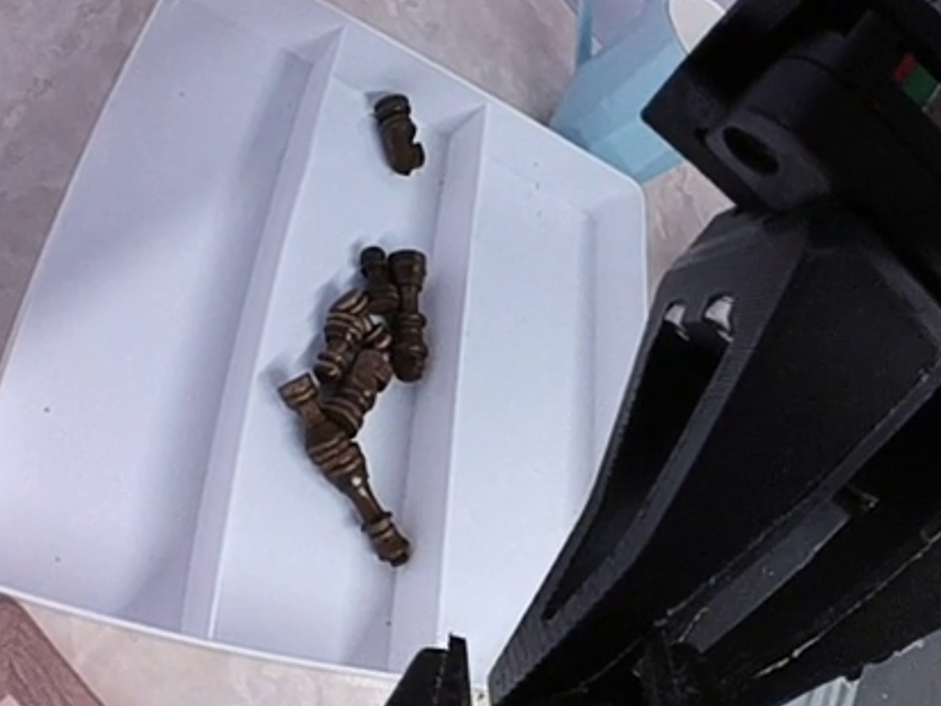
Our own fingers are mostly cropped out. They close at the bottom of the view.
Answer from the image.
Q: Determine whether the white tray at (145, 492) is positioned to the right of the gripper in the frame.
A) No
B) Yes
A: A
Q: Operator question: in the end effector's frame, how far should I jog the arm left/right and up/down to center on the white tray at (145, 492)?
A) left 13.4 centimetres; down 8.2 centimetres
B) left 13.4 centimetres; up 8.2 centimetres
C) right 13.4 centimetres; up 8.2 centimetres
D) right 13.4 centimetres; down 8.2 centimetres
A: A
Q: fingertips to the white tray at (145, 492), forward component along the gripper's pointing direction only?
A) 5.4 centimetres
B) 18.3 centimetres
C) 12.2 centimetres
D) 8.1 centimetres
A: C
